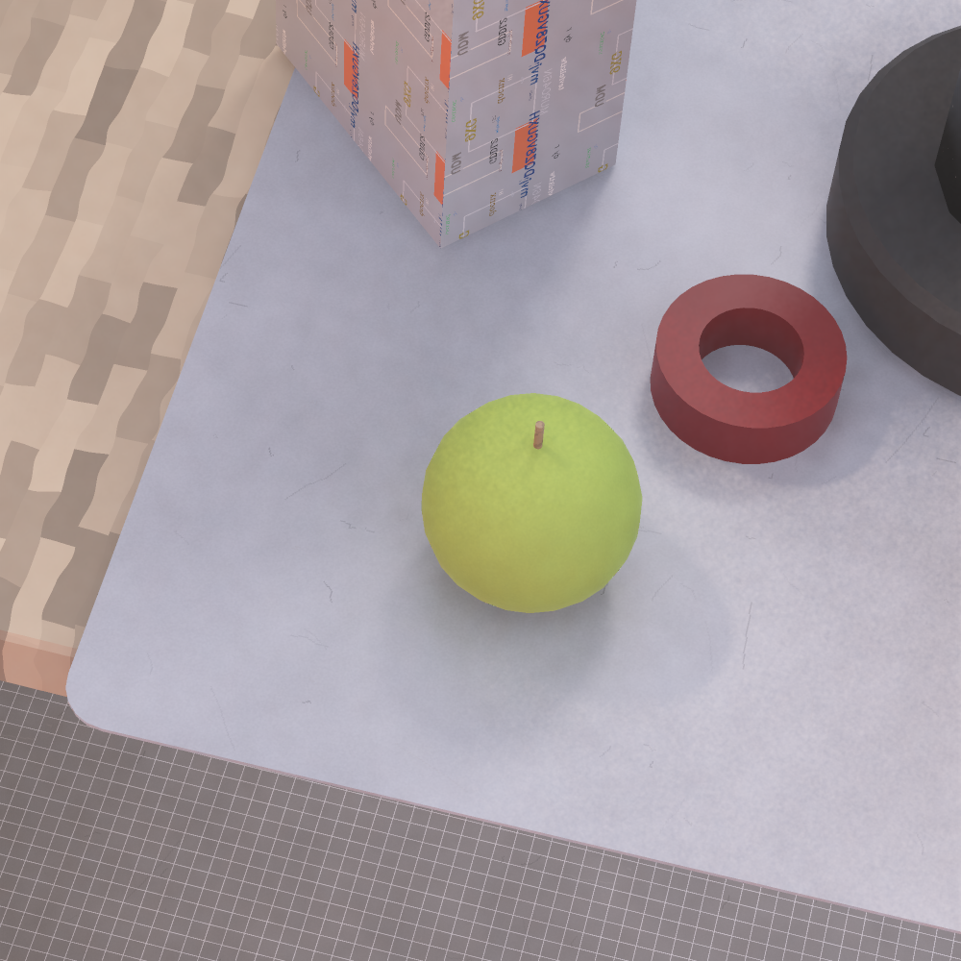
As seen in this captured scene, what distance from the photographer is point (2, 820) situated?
5.407 ft

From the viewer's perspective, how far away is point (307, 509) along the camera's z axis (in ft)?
2.799

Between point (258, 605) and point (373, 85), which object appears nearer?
point (258, 605)

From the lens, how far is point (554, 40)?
86.0 cm

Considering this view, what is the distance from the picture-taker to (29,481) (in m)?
0.856

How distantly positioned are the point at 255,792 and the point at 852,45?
81.2 cm

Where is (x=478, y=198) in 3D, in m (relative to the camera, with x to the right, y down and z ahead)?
(-0.001, -0.088, 0.901)

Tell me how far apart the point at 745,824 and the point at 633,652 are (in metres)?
0.062

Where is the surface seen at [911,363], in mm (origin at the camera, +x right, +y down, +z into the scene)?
(133, -36, 887)

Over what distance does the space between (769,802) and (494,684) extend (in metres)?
0.085

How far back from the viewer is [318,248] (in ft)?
2.981

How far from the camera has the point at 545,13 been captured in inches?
33.35

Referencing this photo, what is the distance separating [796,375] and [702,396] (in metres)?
0.040

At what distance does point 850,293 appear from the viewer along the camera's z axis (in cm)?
89.8

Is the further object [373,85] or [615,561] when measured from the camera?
[373,85]

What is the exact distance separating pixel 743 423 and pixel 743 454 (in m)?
0.014

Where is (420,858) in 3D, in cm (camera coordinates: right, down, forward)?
(-3.4, 21.6, 164.6)

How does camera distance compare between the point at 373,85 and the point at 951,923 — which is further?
the point at 373,85

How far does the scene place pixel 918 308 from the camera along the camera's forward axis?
0.867 metres

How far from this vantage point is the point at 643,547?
2.792 ft

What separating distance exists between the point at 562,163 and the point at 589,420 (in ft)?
0.435
